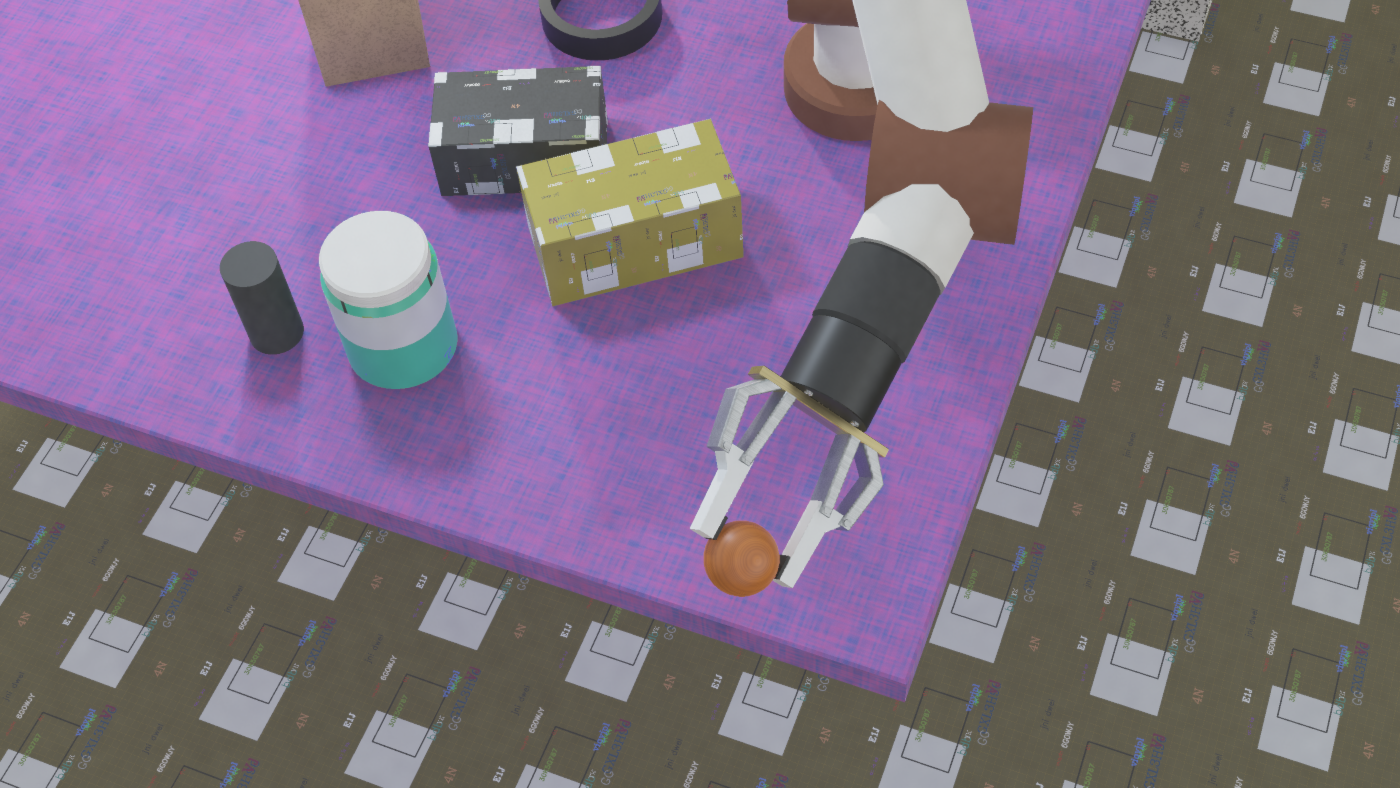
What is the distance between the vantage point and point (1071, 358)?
2184 millimetres

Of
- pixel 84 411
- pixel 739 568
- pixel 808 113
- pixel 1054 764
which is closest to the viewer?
pixel 739 568

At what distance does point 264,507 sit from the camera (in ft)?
6.96

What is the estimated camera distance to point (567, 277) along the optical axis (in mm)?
1243

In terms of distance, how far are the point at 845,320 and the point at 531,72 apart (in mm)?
400

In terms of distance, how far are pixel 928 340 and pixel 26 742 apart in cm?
122.7

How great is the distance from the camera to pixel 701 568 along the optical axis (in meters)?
1.15

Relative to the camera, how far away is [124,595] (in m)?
2.07

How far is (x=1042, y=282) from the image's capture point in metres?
1.26

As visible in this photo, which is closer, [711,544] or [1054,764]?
[711,544]

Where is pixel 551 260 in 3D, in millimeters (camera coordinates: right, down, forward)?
(-100, -90, 1223)

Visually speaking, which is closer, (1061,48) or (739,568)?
(739,568)

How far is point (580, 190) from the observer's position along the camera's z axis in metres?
1.23

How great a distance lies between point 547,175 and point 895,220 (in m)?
0.30

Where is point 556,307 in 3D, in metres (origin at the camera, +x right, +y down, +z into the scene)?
(-0.100, -0.060, 1.265)

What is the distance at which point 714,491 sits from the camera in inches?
39.71

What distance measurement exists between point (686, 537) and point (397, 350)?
0.744 feet
